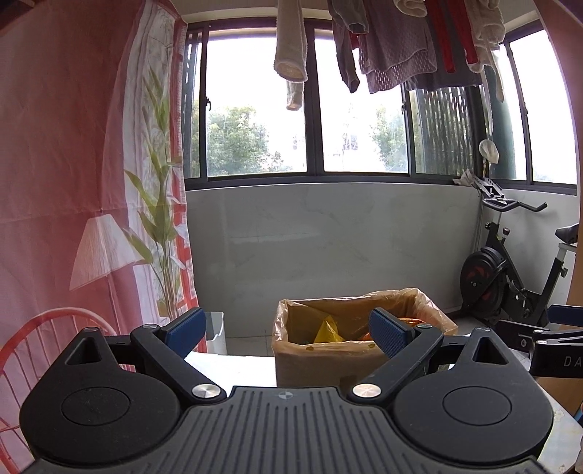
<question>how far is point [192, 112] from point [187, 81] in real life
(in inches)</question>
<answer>That's roughly 10 in.</answer>
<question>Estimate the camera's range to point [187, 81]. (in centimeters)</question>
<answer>Its depth is about 156 cm.</answer>
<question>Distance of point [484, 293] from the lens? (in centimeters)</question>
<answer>About 149 cm from the camera.</answer>
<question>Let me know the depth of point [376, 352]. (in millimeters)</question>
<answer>About 362 mm.</answer>
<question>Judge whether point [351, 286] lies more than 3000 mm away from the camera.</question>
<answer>No.</answer>
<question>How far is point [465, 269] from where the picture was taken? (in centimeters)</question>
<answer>Its depth is about 170 cm.</answer>
